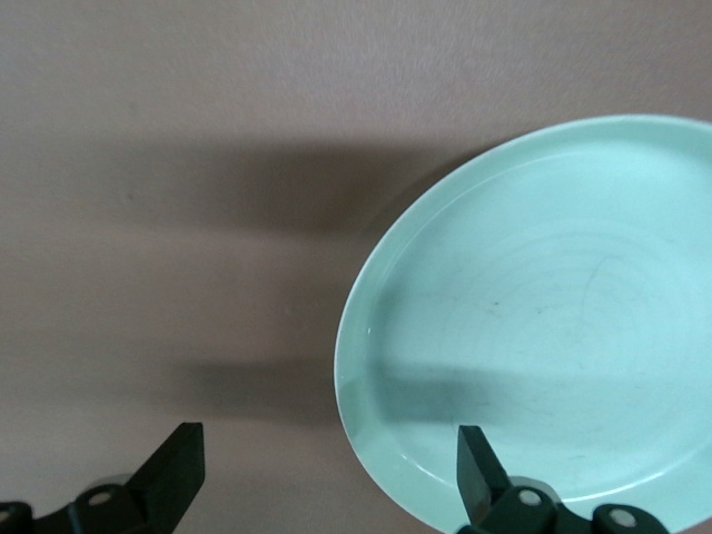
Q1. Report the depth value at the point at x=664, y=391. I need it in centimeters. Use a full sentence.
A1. The point at x=664, y=391 appears at a camera distance of 17.7 centimeters.

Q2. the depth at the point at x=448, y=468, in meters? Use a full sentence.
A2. Seen from the camera, the point at x=448, y=468 lies at a depth of 0.194 meters.

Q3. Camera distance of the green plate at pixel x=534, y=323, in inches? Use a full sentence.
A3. The distance from the camera to the green plate at pixel x=534, y=323 is 6.6 inches.

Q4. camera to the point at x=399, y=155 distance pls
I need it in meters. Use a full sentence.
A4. The estimated depth of the point at x=399, y=155 from the camera is 0.148 meters.

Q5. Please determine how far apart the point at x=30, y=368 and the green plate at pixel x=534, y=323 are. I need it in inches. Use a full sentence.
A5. The direct distance between the point at x=30, y=368 and the green plate at pixel x=534, y=323 works out to 8.3 inches.

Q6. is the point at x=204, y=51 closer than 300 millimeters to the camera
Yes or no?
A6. Yes

